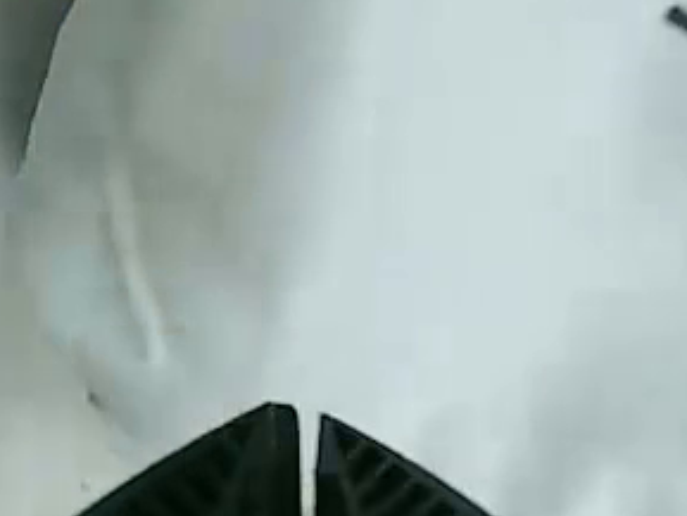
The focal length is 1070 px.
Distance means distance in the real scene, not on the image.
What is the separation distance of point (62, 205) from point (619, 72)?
0.08 meters

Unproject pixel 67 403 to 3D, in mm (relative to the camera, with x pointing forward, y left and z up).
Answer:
(221, 57, -30)

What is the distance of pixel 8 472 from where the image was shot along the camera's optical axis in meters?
0.22

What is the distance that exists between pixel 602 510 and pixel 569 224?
0.04 metres

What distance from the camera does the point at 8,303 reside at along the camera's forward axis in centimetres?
21.3

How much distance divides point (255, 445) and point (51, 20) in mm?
108

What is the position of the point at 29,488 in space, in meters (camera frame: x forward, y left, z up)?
(0.225, 0.066, -0.048)

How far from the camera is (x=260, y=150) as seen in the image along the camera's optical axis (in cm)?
14.2

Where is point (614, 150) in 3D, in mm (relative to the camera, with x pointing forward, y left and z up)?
(152, -39, 15)

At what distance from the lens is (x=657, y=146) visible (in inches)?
6.03

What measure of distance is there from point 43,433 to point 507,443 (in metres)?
0.11

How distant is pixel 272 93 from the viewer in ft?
0.46

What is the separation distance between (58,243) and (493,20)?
67 millimetres

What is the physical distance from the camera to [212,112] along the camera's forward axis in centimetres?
14.0

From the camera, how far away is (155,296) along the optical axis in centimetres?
14.6

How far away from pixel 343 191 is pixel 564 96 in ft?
0.11

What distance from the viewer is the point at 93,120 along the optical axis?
0.14 meters

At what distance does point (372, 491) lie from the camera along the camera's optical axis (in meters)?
0.12
